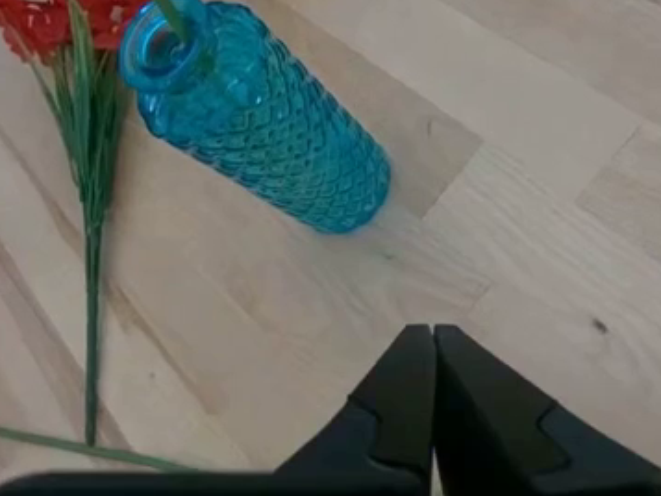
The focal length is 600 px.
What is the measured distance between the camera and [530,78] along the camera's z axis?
0.275 metres

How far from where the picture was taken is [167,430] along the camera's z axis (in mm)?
315

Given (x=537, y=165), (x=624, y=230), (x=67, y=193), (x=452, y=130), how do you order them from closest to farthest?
(x=624, y=230) < (x=537, y=165) < (x=452, y=130) < (x=67, y=193)

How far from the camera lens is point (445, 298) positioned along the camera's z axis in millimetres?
266

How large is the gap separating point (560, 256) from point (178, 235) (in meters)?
0.207

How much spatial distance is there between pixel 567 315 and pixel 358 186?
4.13 inches

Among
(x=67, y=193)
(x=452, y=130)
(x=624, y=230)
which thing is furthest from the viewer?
(x=67, y=193)

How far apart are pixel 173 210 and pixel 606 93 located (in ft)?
0.779

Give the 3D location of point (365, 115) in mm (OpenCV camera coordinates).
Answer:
(19, -69, 310)

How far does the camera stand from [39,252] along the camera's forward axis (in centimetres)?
39.4

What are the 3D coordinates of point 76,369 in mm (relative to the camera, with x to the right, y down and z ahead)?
(-144, 69, 354)

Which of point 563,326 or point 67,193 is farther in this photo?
point 67,193

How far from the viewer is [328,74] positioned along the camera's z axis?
0.327 m

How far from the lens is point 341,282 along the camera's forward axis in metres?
0.292

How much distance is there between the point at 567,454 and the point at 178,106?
6.56 inches

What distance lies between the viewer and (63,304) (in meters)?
0.372

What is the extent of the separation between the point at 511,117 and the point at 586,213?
0.192 feet

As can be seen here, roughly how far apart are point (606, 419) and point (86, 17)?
1.191 feet

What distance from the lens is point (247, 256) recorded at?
0.321 metres

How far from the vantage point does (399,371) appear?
0.083m

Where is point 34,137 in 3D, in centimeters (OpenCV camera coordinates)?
(-20.2, -7.6, 42.7)

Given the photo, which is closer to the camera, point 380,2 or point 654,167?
point 654,167

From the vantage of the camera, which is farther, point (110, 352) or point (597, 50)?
point (110, 352)
